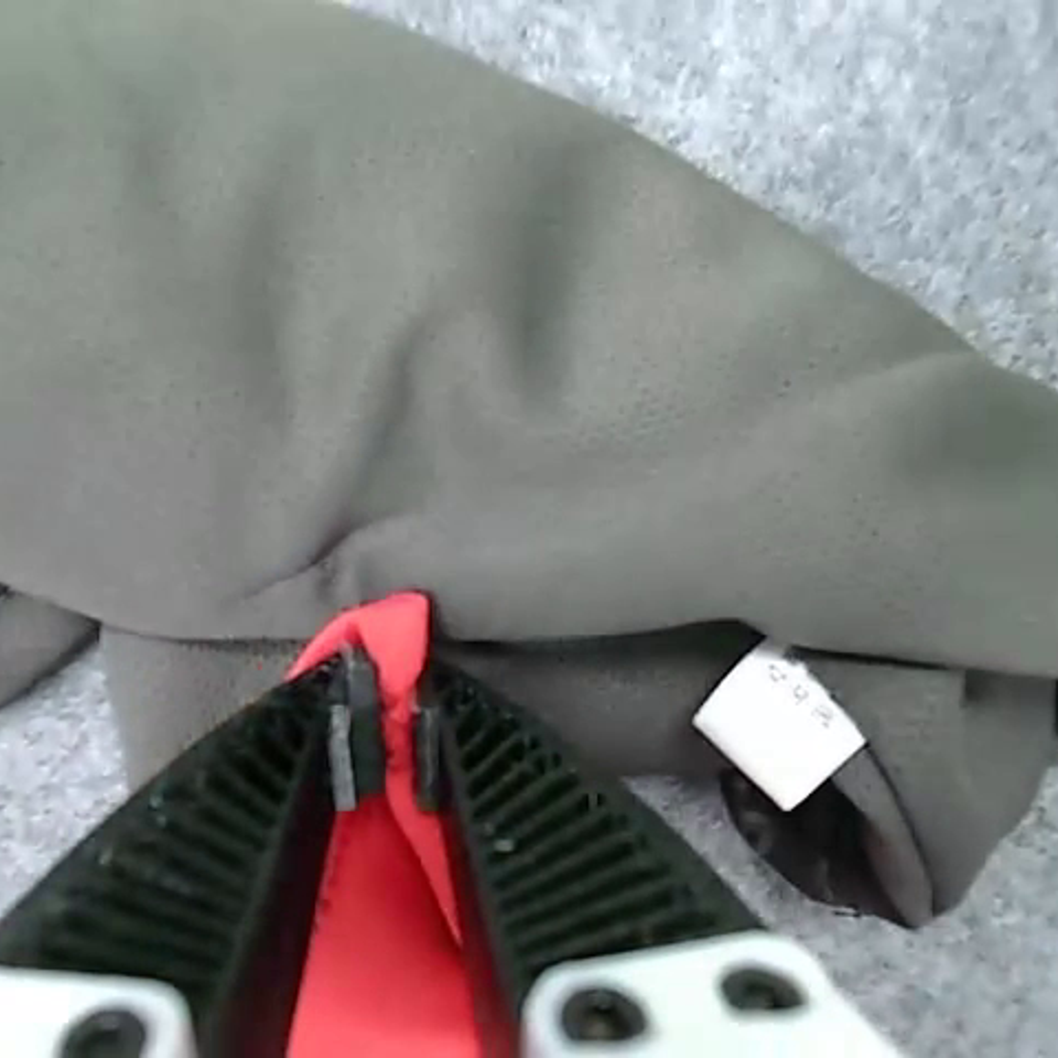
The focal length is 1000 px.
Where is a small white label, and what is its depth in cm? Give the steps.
Pixel: (776, 724)
Edge pixels: (728, 673), (829, 774)
Apparent size = √((829 - 728)² + (774 - 673)²) = 143 px
Real size ≈ 1.8 cm
Depth = focal length · real size / apparent size = 1000 · 1.8 / 143 = 12.6 cm
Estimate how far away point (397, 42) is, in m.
0.131
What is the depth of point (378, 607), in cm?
13.5
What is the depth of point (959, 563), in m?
0.126
